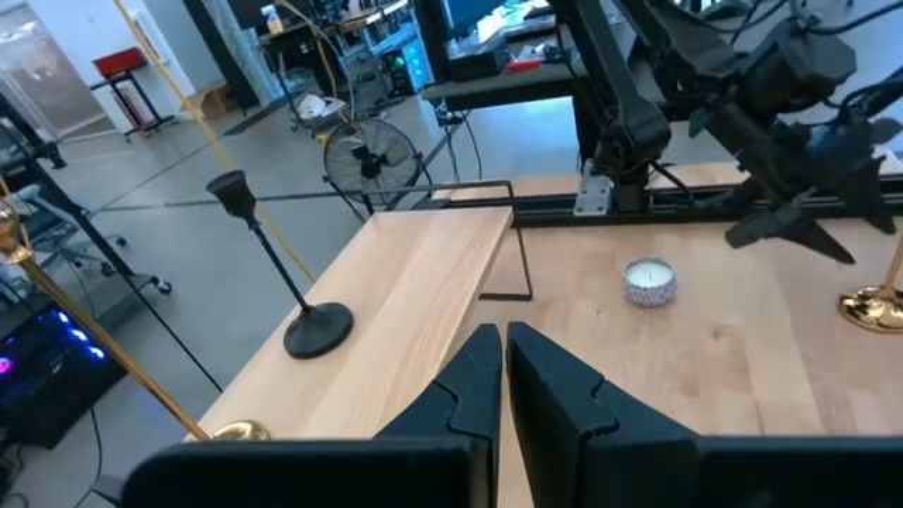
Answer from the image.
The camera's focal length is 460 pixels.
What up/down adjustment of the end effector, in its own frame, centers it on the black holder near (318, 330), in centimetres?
down: 15.2 cm
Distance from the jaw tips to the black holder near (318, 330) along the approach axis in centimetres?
approx. 27.8 cm
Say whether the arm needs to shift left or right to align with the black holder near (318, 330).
left
